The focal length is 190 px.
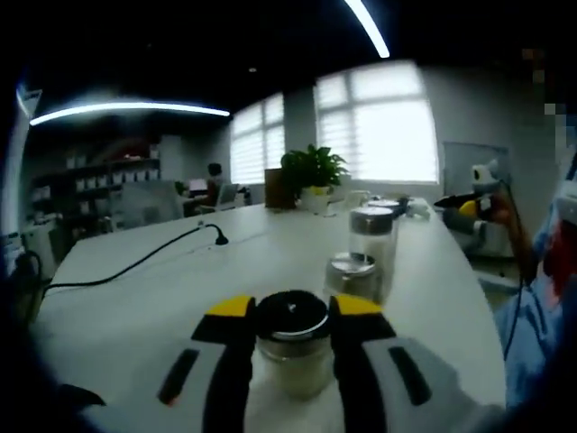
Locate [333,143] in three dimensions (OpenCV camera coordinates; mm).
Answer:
(595, -1047, 2658)

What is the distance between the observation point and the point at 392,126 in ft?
6.704

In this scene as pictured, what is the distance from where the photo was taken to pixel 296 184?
1.031m

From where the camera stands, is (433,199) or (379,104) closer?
(433,199)

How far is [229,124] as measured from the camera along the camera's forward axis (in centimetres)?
425.1

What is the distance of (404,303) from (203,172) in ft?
19.159

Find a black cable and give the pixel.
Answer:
(135, 263)

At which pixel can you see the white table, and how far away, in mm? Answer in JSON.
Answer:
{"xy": [162, 298], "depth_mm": 217}

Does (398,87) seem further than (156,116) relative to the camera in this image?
No

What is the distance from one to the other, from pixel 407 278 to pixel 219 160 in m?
5.182

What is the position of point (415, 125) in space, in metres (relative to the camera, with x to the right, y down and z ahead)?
(1.551, -1.116, 1.841)

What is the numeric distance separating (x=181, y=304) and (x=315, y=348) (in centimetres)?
22.4

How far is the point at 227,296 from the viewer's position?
24.8cm

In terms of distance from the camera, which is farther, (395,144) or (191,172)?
(191,172)

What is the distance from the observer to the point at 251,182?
399.7cm

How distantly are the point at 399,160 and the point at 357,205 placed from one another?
1514 millimetres

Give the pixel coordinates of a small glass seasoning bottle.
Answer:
[290,338]

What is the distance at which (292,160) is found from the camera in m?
1.010

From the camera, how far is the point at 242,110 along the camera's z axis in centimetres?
387.3

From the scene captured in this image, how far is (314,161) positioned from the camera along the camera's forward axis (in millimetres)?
1004
